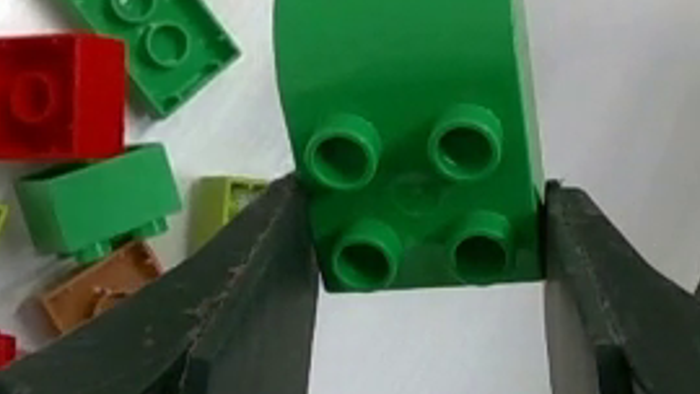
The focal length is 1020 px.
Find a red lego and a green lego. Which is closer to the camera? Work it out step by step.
Red lego: at (55, 86), depth ≈ 25.4 cm
Green lego: at (405, 92), depth ≈ 13.3 cm
Compare the depths: 13.3 < 25.4
Answer: green lego
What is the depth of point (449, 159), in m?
0.14
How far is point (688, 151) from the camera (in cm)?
44.2
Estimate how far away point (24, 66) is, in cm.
25.8
